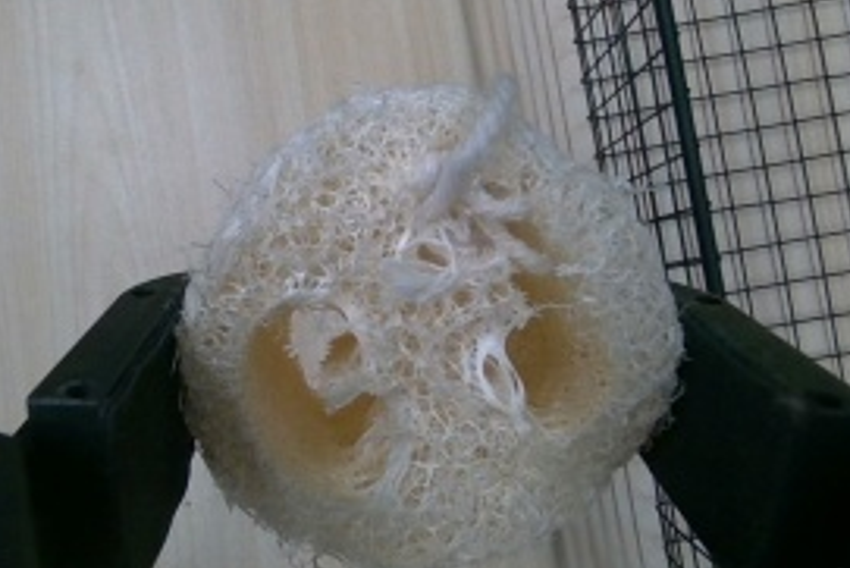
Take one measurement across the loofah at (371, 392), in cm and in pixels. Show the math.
Physical size ≈ 5.4 cm
Edges: (258, 517), (580, 166)
Size in the image = √((580 − 258)² + (517 − 166)²) = 476 px
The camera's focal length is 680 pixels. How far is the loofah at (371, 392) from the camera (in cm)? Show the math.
Depth = focal length × physical size ÷ size in the image = 680 × 5.4 ÷ 476 = 7.7 cm
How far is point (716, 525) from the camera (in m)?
0.077
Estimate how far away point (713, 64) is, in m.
0.230
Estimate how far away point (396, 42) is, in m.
0.239
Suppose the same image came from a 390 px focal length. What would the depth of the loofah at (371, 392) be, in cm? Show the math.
Depth = focal length × physical size ÷ size in the image = 390 × 5.4 ÷ 476 = 4.4 cm
